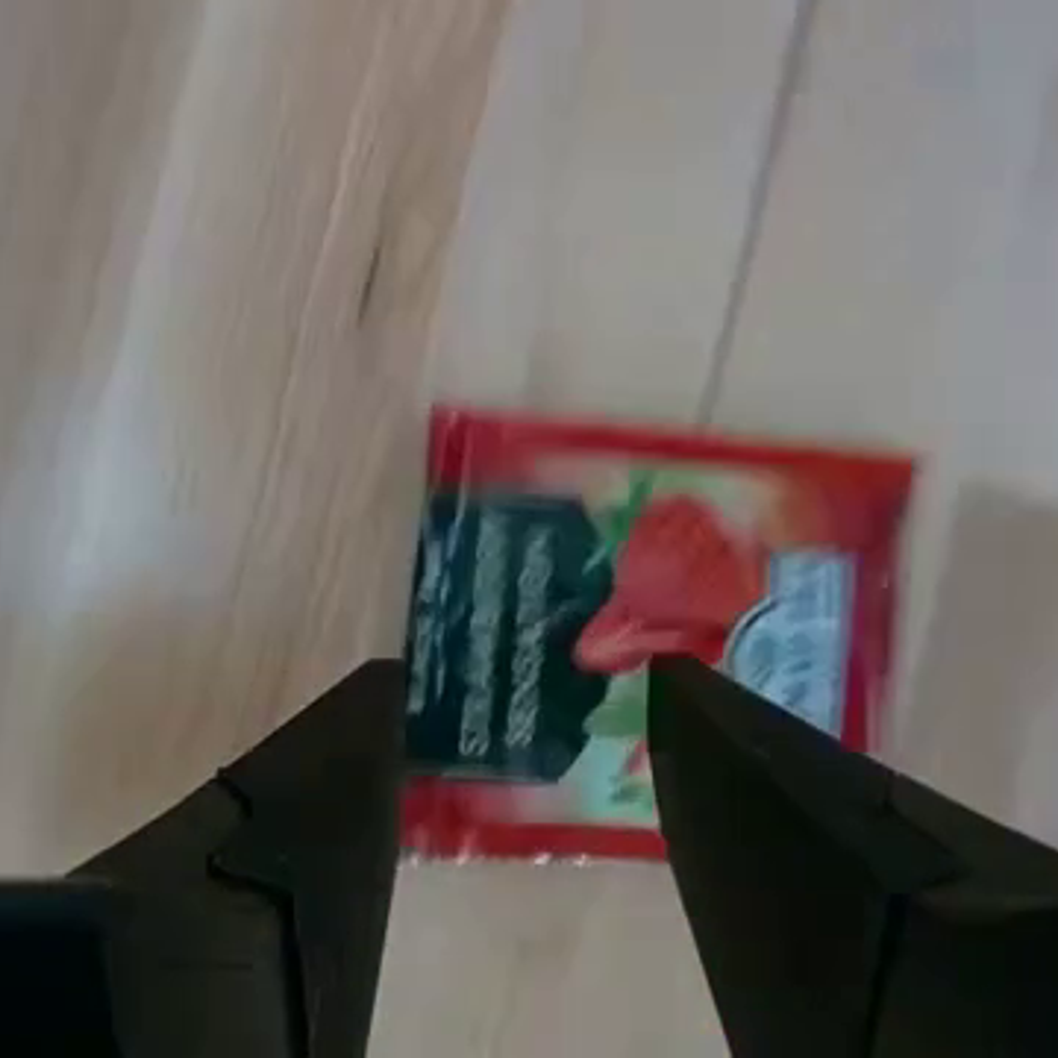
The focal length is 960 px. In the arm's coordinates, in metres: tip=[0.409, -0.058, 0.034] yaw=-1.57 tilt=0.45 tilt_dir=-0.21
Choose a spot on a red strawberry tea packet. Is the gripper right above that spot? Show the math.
Red strawberry tea packet: at (627, 545)
Where the gripper would land: (494, 687)
Offset right in the image ≈ 0.020 m
Offset up in the image ≈ 0.021 m
Image right, in the arm's axes = (cos(yaw), sin(yaw)) = (cos(-1.57), sin(-1.57)) = (0.001, -1.000)
Image up, in the arm's axes = (-sin(yaw), cos(yaw)) = (1.000, 0.001)
Move = offset right × image right + offset up × image up = 0.020 × (0.001, -1.000) + 0.021 × (1.000, 0.001) = (0.021, -0.020) m
New position = tip + move = (0.409, -0.058) + (0.021, -0.020) = (0.430, -0.078) m
Length of the move = √(0.021² + (-0.020)²) = 0.029 m
Lined up (within 0.02 m)? 0.029 ≥ 0.02, so no
